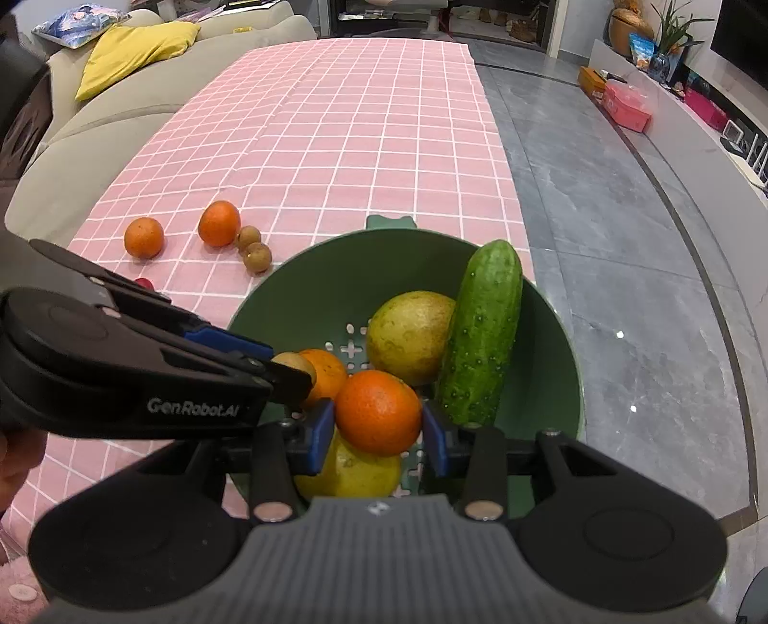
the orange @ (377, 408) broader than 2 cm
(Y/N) Y.
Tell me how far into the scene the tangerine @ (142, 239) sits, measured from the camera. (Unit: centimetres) ~30.5 cm.
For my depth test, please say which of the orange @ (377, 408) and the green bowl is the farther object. The green bowl.
